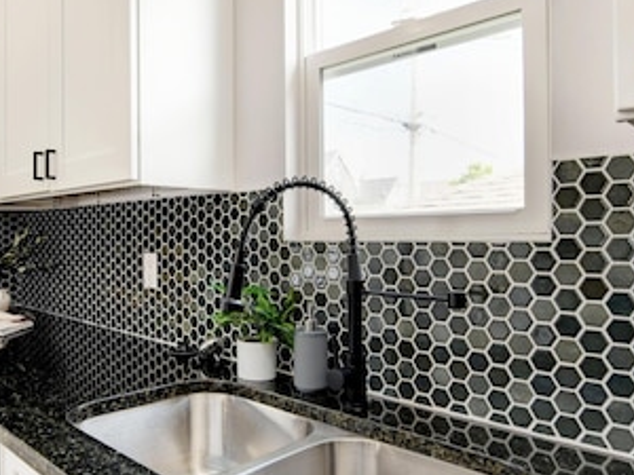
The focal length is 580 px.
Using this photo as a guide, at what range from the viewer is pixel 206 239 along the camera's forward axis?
5.36 ft

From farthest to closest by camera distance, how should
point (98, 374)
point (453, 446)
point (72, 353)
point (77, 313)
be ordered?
point (77, 313) > point (72, 353) > point (98, 374) > point (453, 446)

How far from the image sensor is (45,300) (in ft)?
7.91

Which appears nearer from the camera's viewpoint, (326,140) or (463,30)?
(463,30)

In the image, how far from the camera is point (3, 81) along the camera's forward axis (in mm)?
1942

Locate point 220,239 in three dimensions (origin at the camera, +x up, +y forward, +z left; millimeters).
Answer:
(-8, 1588, 278)

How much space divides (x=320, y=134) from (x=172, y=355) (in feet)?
2.42

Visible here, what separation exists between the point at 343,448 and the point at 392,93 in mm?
785

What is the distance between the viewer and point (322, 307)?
1.35 meters

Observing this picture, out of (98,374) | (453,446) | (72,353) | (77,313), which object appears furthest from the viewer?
(77,313)

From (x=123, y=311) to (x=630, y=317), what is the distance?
1528mm

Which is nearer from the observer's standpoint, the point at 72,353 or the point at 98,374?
the point at 98,374

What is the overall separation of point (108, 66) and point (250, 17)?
0.40m

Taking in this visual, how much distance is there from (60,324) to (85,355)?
669mm

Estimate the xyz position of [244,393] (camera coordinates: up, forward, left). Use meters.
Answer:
(-0.36, 1.28, 0.17)

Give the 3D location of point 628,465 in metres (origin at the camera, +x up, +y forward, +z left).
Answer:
(-0.35, 0.94, -0.46)

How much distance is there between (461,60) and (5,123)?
1567 millimetres

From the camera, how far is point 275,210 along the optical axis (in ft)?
4.85

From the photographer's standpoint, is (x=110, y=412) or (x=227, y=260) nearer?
(x=110, y=412)

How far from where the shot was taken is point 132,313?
1.91m

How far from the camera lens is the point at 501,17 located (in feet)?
3.84

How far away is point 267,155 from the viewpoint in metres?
1.50

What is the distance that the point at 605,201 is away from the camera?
1.00 metres
